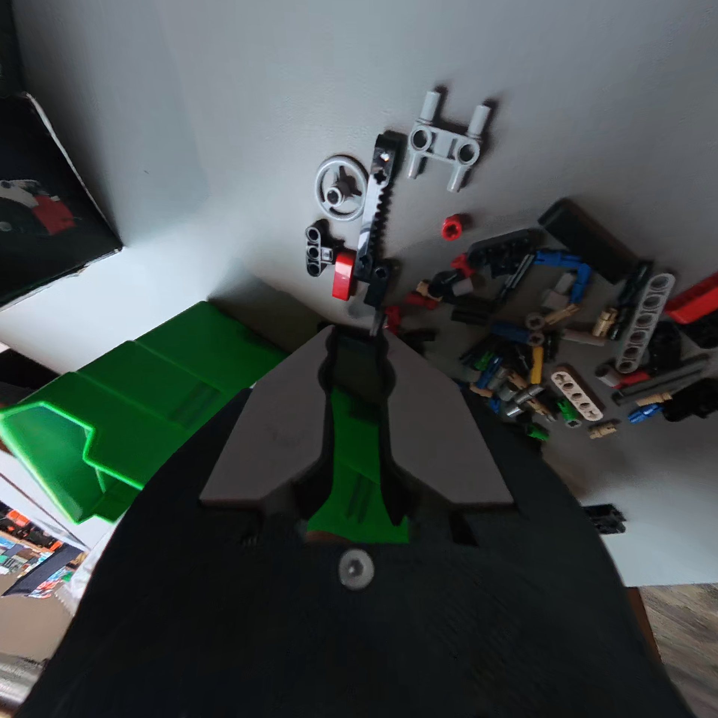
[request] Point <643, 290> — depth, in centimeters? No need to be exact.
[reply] It's about 11cm away.
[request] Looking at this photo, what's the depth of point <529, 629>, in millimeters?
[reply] It's 43mm away.
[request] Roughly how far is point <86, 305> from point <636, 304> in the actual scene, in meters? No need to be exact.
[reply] approx 0.33m
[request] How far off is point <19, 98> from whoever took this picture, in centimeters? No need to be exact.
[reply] 13cm, roughly.
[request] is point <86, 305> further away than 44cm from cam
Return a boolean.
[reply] False
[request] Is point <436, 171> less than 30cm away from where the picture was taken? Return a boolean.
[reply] True
